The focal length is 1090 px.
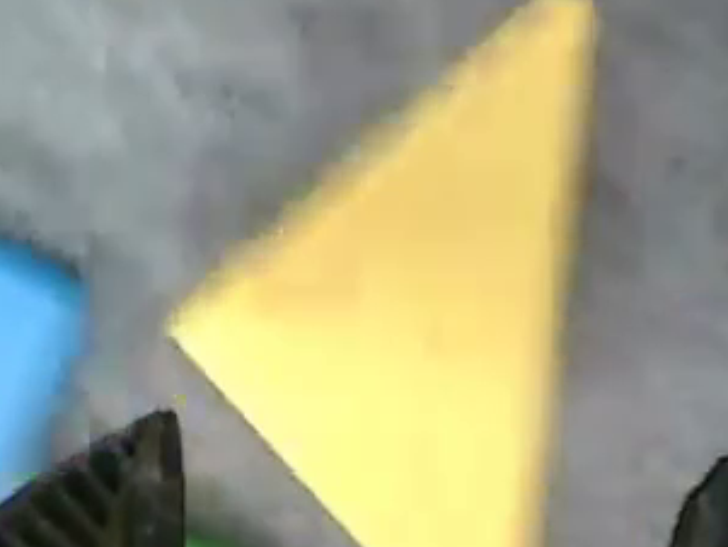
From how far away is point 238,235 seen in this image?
0.150 m

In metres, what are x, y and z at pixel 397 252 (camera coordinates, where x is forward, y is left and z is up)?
(0.142, -0.004, 0.003)

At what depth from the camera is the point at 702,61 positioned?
147 mm

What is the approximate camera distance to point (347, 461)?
14.7 centimetres

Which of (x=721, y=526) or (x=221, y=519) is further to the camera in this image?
(x=221, y=519)

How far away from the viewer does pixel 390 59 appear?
14.6cm

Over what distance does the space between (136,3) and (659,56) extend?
69 mm

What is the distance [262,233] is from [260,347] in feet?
0.054

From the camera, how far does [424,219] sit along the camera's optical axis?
141mm

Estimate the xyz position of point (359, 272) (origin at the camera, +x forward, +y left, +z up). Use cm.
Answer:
(14.2, 0.1, 0.0)

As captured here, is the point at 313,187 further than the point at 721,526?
Yes

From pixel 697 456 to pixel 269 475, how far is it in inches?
2.37

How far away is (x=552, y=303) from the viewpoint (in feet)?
0.480

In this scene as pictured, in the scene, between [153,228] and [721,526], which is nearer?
[721,526]

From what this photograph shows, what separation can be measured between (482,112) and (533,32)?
0.012m

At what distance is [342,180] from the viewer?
0.142m

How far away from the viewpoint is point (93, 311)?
151 mm
